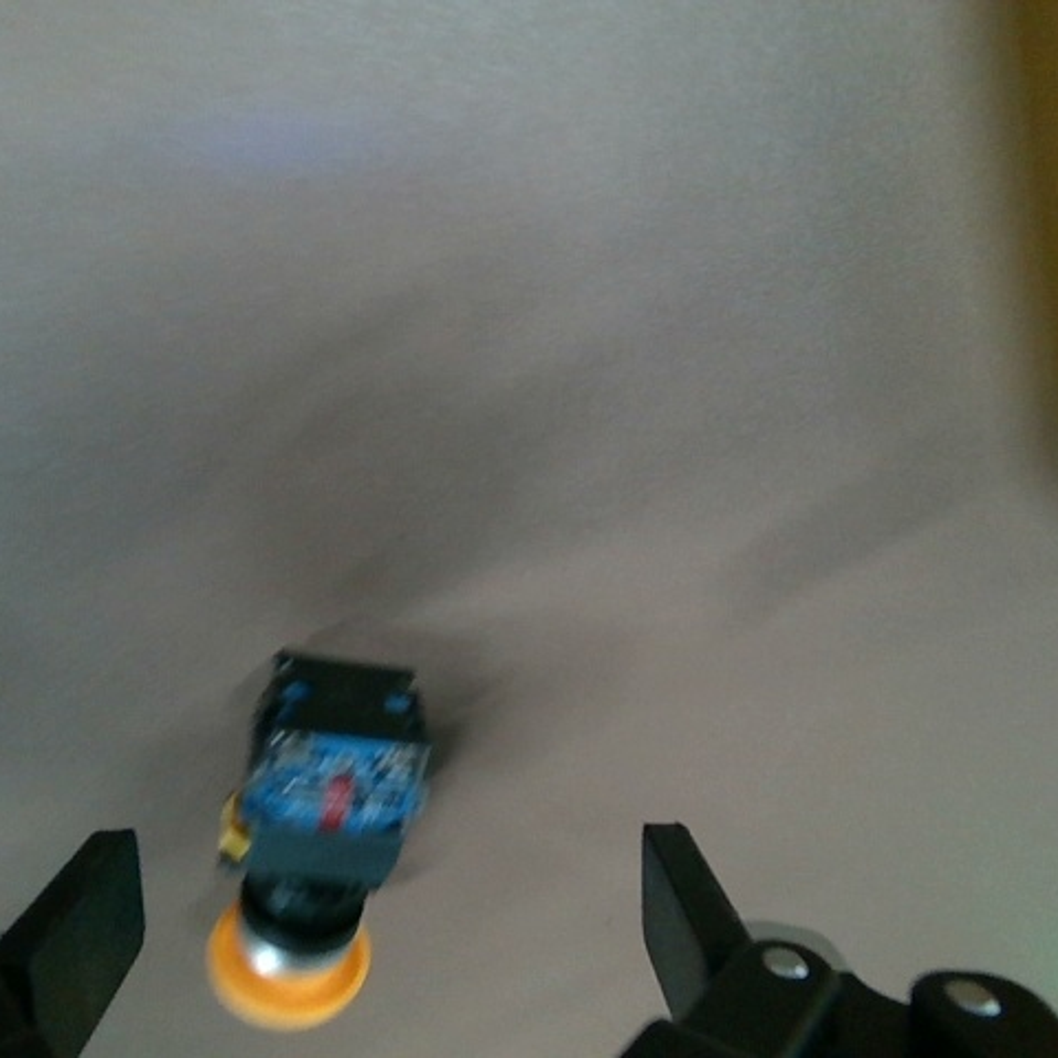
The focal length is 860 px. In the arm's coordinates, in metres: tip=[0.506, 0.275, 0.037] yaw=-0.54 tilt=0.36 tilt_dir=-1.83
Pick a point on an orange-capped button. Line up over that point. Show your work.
Orange-capped button: at (318, 827)
Spot straight below the gripper: (387, 785)
Offset right in the image ≈ -0.015 m
Offset up in the image ≈ -0.009 m
Image right, in the arm's axes = (cos(yaw), sin(yaw)) = (cos(-0.54), sin(-0.54)) = (0.858, -0.514)
Image up, in the arm's axes = (-sin(yaw), cos(yaw)) = (0.514, 0.858)
Move = offset right * image right + offset up * image up = -0.015 * (0.858, -0.514) + (-0.009) * (0.514, 0.858) = (-0.017, 0.000) m
Target = tip + move = (0.506, 0.275) + (-0.017, 0.000) = (0.489, 0.275) m
Distance to move = sqrt((-0.017)^2 + 0.000^2) = 0.017 m
Lined up before the move (within 0.02 m)? 0.017 < 0.02, so yes
